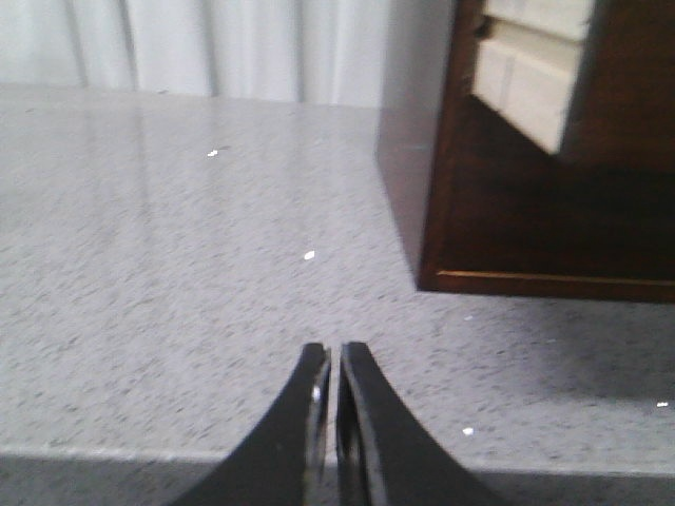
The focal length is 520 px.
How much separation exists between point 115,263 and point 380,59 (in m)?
0.560

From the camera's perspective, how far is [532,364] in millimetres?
253

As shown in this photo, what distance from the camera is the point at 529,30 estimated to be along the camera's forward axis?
19.2 cm

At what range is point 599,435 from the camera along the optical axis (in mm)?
214

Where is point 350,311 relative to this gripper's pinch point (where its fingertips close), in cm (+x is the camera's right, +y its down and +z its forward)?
(0.8, 1.1, 17.1)

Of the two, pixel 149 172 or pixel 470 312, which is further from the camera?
pixel 149 172

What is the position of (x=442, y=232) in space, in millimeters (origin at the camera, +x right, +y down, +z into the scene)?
(58, 0, 290)

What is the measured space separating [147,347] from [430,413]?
0.136 m

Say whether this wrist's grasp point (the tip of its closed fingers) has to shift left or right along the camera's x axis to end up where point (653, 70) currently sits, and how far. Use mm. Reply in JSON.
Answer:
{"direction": "right", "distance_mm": 89}

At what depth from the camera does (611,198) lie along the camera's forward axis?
0.916ft

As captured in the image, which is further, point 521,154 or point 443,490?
point 521,154

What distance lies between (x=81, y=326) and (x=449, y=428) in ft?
0.607

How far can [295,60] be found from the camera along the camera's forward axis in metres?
0.769

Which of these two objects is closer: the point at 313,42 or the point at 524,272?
the point at 524,272

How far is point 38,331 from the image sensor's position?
0.850 feet

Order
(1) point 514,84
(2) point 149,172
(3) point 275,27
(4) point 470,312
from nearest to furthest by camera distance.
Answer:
(1) point 514,84 → (4) point 470,312 → (2) point 149,172 → (3) point 275,27

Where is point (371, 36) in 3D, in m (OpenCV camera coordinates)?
(0.049, -0.283, 0.755)

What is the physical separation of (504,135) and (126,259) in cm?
23.6

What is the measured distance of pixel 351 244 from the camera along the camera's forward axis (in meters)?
0.362

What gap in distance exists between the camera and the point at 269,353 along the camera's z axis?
252mm

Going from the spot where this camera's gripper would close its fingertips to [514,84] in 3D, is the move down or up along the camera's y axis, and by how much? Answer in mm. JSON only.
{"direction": "up", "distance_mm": 91}

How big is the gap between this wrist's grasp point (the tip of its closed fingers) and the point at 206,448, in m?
0.109

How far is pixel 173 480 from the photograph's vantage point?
0.198 meters

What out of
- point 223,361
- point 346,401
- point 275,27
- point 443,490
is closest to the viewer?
point 443,490

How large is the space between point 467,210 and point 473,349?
0.075 m

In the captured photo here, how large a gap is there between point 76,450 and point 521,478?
0.167 meters

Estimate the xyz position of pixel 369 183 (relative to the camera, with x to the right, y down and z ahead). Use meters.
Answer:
(0.029, -0.044, 0.479)
